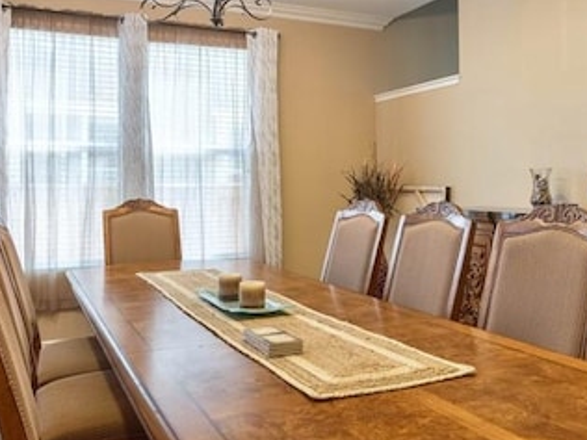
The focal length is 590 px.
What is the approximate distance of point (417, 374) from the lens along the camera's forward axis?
1328mm

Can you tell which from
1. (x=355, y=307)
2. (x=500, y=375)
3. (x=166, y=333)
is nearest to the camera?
(x=500, y=375)

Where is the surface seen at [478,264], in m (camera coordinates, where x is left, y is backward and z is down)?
(-1.05, -3.41, 0.24)

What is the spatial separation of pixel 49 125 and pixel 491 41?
295 centimetres

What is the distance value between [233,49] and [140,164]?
114 cm

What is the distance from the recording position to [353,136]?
16.4ft

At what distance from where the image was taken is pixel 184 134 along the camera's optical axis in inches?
168

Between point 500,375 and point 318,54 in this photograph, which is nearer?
point 500,375

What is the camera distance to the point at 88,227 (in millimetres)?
4000

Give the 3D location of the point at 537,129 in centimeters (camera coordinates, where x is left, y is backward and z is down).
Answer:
(-144, -348, -54)

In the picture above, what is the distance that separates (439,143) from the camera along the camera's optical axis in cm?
430

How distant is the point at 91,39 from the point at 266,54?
4.20 ft

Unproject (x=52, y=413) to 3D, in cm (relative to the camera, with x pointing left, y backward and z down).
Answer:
(72, -182, 57)

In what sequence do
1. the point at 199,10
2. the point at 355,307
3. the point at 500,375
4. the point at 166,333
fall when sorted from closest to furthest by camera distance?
the point at 500,375
the point at 166,333
the point at 355,307
the point at 199,10

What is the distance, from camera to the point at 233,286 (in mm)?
2087

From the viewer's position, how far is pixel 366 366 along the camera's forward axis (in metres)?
1.38

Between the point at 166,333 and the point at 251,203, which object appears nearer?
the point at 166,333

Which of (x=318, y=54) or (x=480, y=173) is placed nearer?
(x=480, y=173)

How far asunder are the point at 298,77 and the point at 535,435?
401 cm

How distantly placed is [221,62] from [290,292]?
258 centimetres

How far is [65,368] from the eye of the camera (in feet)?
7.58

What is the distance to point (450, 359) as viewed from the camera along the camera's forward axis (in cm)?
144

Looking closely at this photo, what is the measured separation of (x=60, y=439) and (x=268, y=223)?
289 centimetres
